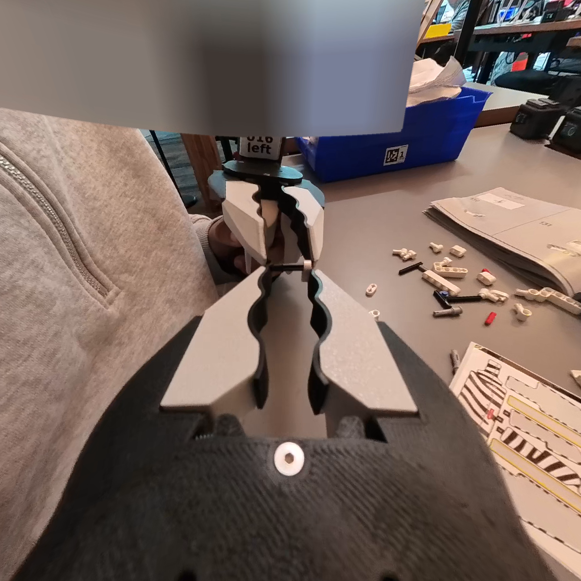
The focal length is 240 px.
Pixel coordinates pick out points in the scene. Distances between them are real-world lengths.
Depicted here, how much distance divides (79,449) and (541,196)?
0.583 m

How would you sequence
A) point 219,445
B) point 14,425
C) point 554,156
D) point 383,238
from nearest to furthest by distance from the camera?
point 219,445 → point 14,425 → point 383,238 → point 554,156

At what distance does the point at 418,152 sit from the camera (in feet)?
1.451

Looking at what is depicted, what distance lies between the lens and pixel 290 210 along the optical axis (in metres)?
0.191

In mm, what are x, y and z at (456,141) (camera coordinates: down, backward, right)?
(-268, -439, 298)

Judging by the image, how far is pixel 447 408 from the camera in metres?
0.063

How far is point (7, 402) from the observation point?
109mm

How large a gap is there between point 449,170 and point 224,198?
1.510 ft

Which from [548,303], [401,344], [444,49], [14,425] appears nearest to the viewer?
[401,344]

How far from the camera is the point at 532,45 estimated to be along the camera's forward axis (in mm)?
1641

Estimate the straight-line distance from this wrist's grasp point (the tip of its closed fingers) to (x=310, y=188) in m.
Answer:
0.100

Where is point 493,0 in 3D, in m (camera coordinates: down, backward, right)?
(-3.188, -2.677, 2.228)

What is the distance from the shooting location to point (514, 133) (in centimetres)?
52.7

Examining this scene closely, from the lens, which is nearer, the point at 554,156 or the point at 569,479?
the point at 569,479

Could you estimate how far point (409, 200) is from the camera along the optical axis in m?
0.388

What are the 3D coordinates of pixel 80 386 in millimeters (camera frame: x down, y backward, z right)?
(59, -149, -128)

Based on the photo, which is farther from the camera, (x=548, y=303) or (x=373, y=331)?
(x=548, y=303)

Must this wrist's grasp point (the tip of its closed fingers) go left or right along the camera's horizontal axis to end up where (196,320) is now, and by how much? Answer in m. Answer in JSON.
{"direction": "left", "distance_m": 0.036}

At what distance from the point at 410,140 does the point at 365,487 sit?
518mm

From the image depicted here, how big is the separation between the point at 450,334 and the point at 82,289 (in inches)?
11.40

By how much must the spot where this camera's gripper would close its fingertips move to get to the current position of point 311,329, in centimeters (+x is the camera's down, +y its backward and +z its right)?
(5.3, -8.5, 2.0)

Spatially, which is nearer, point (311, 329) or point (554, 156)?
point (311, 329)

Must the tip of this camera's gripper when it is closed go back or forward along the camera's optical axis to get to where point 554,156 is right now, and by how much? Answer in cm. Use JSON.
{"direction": "forward", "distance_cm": 28.6}

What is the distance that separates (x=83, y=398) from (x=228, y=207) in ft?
0.499

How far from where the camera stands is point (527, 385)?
0.180 meters

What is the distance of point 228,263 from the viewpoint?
276 mm

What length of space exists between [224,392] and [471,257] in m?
0.321
